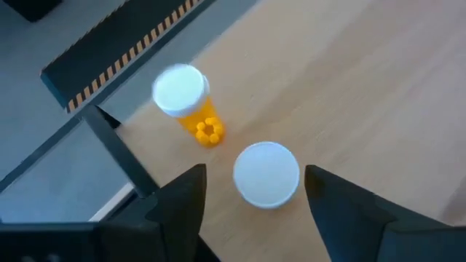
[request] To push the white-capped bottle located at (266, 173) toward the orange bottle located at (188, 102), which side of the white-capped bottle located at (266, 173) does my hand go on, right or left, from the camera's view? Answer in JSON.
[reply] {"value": "right"}
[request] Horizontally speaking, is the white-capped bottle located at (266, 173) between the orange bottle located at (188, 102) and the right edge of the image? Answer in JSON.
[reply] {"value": "yes"}
